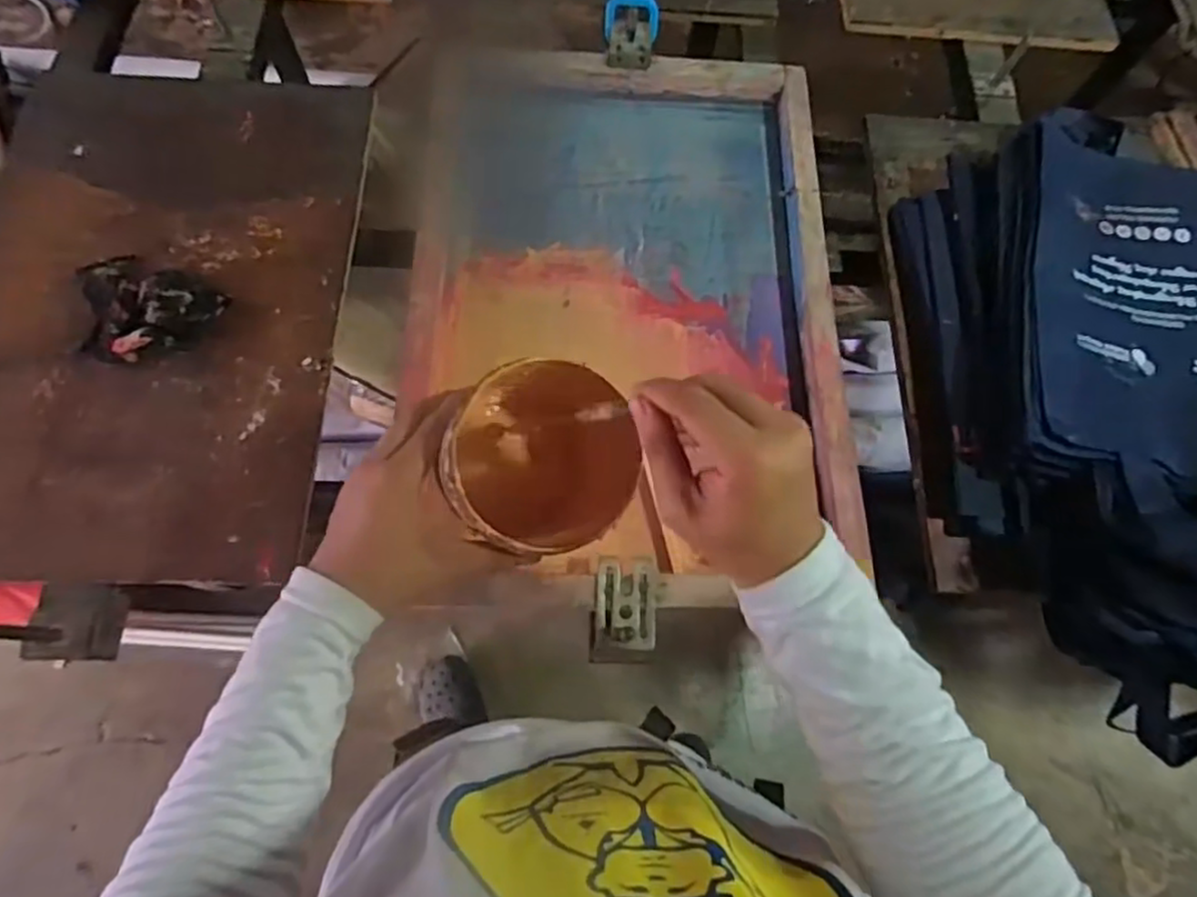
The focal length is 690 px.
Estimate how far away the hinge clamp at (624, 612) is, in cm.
60.9
